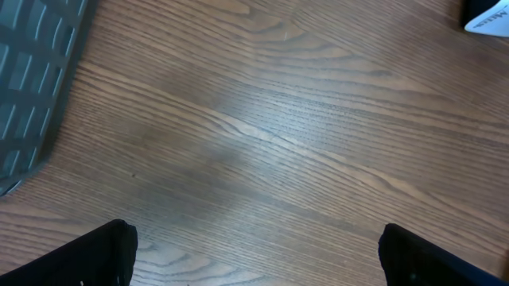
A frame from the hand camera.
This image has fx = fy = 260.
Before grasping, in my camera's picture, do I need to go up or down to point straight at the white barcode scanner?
In my own camera frame, to point at the white barcode scanner I have to go up.
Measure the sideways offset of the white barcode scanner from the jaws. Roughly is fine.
The lateral offset of the white barcode scanner from the gripper fingertips is 265 millimetres to the right.
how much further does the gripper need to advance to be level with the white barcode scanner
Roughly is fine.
In the gripper's forward direction, the gap from the tips to the white barcode scanner measures 258 millimetres.
